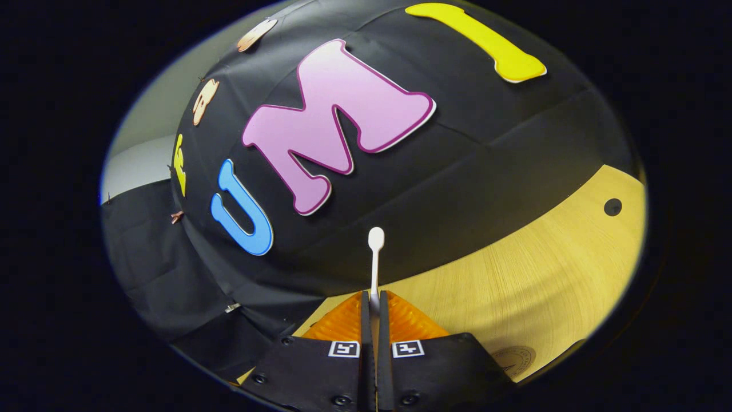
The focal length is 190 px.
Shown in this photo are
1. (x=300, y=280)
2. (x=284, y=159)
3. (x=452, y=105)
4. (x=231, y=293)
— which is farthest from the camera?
(x=231, y=293)

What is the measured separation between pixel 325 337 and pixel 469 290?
0.317 meters

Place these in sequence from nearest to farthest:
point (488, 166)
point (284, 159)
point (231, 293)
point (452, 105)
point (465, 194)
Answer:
point (452, 105) → point (488, 166) → point (465, 194) → point (284, 159) → point (231, 293)

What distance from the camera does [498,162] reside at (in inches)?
10.15

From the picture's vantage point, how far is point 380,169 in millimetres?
328

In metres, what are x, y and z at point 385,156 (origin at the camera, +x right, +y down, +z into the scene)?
(0.033, -0.111, 0.313)

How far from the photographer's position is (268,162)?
14.78 inches

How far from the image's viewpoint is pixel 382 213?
370 millimetres

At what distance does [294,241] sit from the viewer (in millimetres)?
480

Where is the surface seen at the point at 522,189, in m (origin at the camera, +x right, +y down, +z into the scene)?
(0.305, -0.049, 0.263)

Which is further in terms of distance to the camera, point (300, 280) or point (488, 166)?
point (300, 280)

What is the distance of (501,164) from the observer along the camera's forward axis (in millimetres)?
258

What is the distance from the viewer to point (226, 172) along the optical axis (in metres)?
0.431

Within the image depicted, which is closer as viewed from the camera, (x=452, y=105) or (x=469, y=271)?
(x=452, y=105)

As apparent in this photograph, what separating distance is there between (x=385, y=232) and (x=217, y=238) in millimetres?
782

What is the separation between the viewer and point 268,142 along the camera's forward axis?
352 millimetres

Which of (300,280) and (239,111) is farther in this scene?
(300,280)

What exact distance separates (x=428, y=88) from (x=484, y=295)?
1.368 feet

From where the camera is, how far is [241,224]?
1.689ft

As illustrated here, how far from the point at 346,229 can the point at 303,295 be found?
498 millimetres

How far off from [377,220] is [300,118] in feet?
0.960

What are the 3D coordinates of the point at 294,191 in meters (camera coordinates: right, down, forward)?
(-0.166, -0.050, 0.394)

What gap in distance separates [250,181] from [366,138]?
0.340 metres
